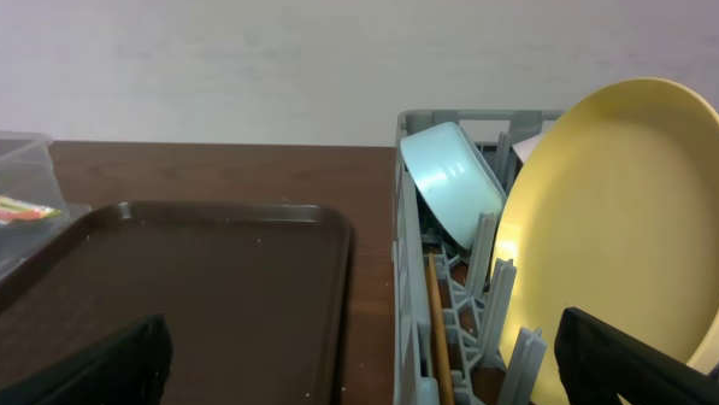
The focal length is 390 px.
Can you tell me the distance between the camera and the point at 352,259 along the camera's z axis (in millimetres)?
382

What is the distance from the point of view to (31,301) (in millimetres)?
333

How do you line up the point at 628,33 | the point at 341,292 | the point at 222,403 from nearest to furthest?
the point at 222,403 → the point at 341,292 → the point at 628,33

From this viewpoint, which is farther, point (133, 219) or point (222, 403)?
point (133, 219)

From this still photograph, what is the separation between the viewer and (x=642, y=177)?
216mm

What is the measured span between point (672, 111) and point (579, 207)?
8.7 centimetres

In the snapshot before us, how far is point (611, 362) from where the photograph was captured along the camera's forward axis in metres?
0.076

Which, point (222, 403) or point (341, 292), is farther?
point (341, 292)

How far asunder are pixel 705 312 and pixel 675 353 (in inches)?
0.82

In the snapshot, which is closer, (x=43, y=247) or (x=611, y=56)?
(x=43, y=247)

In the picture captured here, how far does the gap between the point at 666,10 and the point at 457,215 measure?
439 millimetres

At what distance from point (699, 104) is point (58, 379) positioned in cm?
22.8

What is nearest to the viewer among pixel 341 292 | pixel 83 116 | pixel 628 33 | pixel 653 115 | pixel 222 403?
pixel 653 115

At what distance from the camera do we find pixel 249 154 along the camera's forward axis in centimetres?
59.4

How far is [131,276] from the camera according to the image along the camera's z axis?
362 millimetres

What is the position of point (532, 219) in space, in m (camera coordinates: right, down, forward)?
(0.132, 0.013, 0.299)

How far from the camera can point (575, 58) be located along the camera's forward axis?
0.524 metres

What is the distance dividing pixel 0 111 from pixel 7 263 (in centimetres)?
42.9

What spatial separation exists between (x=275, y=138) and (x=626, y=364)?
59.1 cm

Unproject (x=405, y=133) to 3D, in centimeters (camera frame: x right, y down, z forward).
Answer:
(4.8, -7.3, 41.4)

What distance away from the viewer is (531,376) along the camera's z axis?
0.196 metres

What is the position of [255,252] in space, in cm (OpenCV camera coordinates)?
(-10.4, 5.0, 39.0)

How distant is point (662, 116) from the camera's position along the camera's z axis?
199 mm
